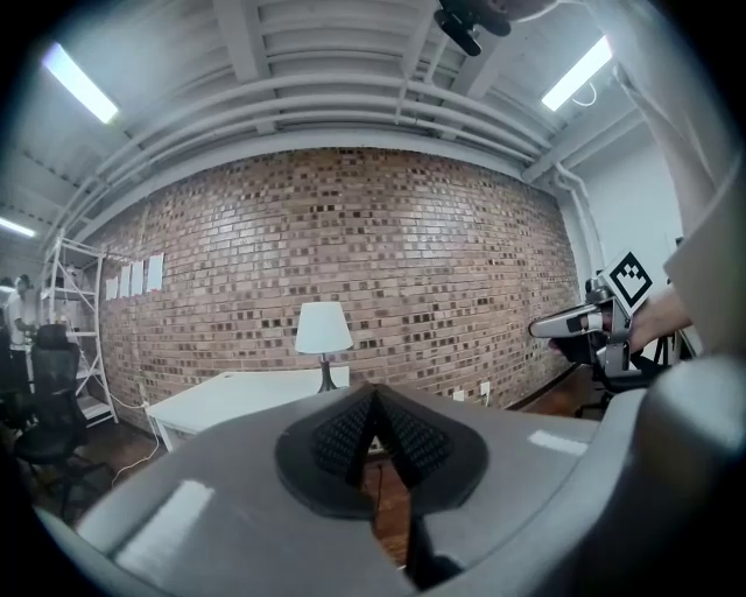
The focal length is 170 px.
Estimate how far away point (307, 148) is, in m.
1.099
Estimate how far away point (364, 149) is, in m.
1.170
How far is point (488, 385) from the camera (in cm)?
113.5
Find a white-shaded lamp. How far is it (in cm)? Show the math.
Pixel: (322, 327)
Opposite edges: (295, 346), (349, 346)
Apparent size = 349 - 295 = 54 px
Physical size ~ 18.3 cm
Distance = focal length * physical size / apparent size = 170 * 18.3 / 54 = 57.6 cm
